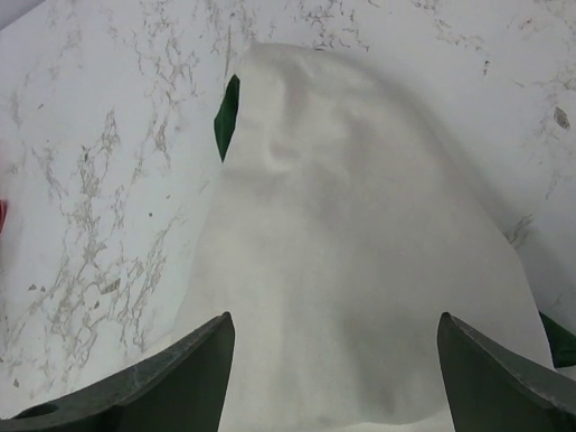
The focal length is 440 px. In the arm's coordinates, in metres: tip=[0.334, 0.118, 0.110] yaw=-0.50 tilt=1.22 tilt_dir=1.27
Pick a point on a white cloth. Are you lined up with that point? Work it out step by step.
White cloth: pixel (348, 234)
Going straight down, the gripper lands at: (379, 340)
Error right in the picture ~ -0.013 m
Error up in the picture ~ 0.050 m
Picture right, in the arm's axes = (cos(yaw), sin(yaw)) = (cos(-0.50), sin(-0.50)) = (0.878, -0.479)
Picture up, in the arm's axes = (-sin(yaw), cos(yaw)) = (0.479, 0.878)
Move = error right * picture right + error up * picture up = -0.013 * (0.878, -0.479) + 0.050 * (0.479, 0.878) = (0.013, 0.050) m
Target = tip + move = (0.334, 0.118) + (0.013, 0.050) = (0.347, 0.168) m
Distance to move = sqrt(0.013**2 + 0.050**2) = 0.052 m
Lined up (within 0.02 m)? 0.052 >= 0.02, so no
